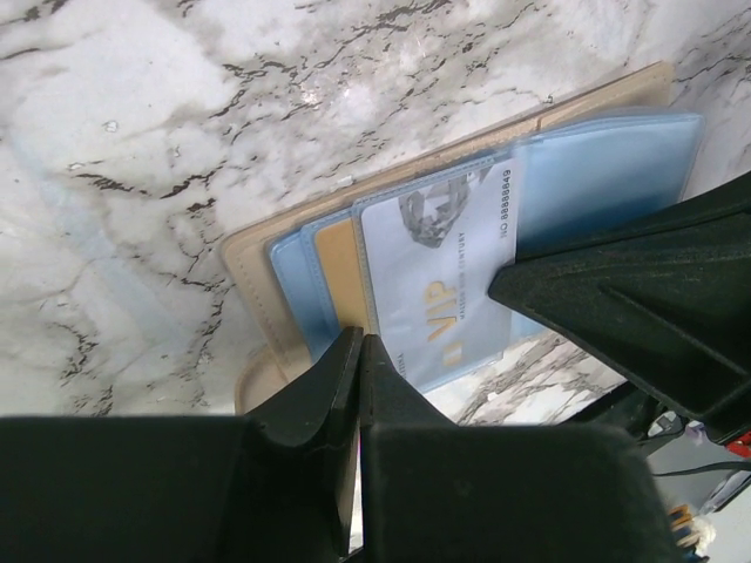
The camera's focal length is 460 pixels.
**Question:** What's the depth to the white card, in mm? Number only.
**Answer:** 147

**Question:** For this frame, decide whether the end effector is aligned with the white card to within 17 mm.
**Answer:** No

